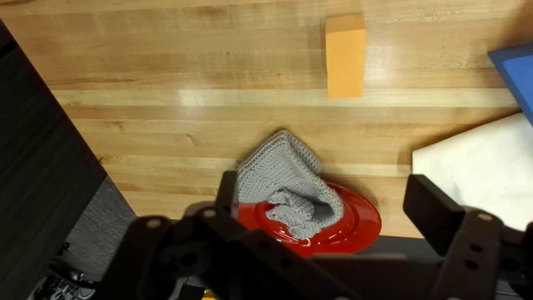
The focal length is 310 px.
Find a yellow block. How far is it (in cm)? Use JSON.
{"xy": [345, 58], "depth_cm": 29.6}
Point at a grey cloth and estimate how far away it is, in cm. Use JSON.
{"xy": [271, 174], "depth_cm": 43.1}
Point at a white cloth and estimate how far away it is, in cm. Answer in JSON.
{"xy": [479, 166], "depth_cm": 37.9}
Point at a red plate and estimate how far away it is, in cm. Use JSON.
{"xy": [362, 225], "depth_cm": 53.9}
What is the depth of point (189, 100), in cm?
40.8
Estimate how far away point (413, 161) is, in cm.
40.4
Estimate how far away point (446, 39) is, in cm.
31.2
